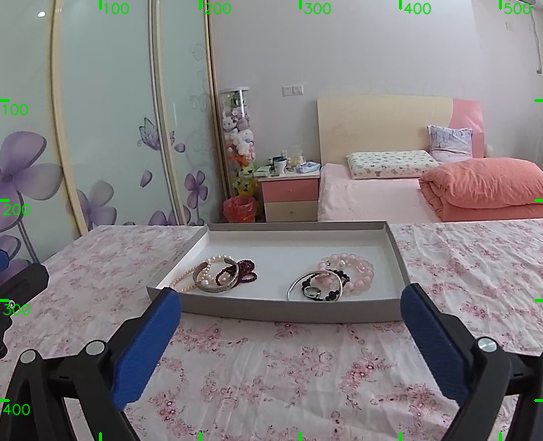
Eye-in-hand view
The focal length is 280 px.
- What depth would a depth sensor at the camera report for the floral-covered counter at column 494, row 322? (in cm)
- 22 cm
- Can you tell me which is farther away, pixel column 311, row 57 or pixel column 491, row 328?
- Pixel column 311, row 57
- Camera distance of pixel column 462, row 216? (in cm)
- 103 cm
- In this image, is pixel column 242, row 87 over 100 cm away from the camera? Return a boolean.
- True
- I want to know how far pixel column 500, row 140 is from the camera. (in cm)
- 186 cm
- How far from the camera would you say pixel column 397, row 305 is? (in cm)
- 26 cm
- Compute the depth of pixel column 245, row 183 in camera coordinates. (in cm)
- 228 cm
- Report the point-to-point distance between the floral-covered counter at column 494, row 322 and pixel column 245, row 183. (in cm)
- 215 cm
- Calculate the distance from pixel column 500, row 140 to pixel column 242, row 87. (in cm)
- 240 cm
